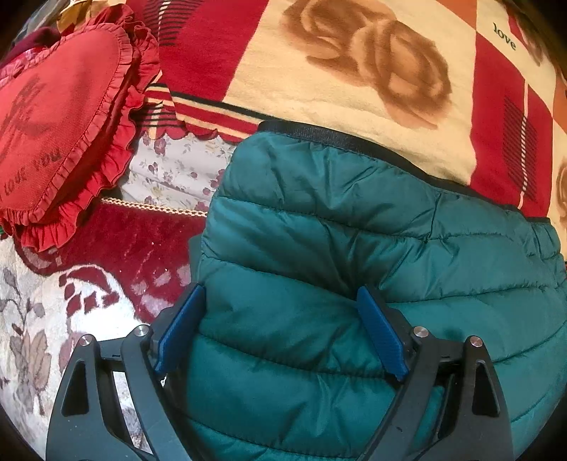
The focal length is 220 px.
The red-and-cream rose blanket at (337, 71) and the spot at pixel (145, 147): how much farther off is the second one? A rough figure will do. 5 centimeters
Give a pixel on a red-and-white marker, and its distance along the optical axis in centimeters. red-and-white marker not visible
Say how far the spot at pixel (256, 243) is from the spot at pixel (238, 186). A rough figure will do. 3 centimeters
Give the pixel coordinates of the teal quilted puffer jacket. (354, 248)
